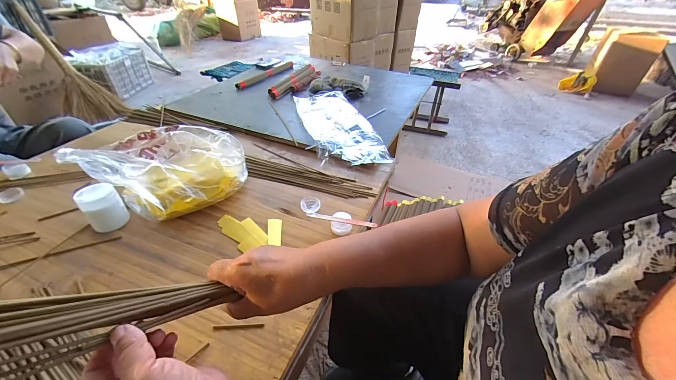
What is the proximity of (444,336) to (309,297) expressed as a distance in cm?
24.0

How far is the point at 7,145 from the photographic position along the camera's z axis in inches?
31.36

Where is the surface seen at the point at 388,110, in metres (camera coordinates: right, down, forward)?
(0.152, -0.239, 0.854)

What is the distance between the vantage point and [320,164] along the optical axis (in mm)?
643

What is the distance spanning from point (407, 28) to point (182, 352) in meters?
2.24

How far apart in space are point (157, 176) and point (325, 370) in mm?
600

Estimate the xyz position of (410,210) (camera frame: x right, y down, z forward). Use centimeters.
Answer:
(26.7, 7.6, 104.5)

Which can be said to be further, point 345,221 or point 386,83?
point 386,83

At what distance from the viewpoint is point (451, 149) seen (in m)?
1.51

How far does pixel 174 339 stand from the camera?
25.3 cm

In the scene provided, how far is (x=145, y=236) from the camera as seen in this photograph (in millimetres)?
483

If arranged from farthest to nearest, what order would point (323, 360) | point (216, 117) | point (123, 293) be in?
point (216, 117) → point (323, 360) → point (123, 293)

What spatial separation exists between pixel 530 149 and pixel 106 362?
1820 millimetres

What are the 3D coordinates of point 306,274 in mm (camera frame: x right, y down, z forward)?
(-29, 81, 270)

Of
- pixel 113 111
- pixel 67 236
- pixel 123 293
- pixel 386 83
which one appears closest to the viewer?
pixel 123 293

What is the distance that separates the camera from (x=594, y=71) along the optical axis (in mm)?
2029

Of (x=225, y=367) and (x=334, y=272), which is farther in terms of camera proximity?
(x=225, y=367)

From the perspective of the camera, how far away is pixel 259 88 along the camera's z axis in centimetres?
96.9

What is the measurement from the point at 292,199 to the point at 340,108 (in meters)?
0.38

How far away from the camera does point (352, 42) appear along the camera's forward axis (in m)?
1.73

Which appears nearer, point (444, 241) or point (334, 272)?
point (334, 272)

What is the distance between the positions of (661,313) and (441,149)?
145.7 centimetres

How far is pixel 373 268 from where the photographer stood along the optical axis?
0.29 meters
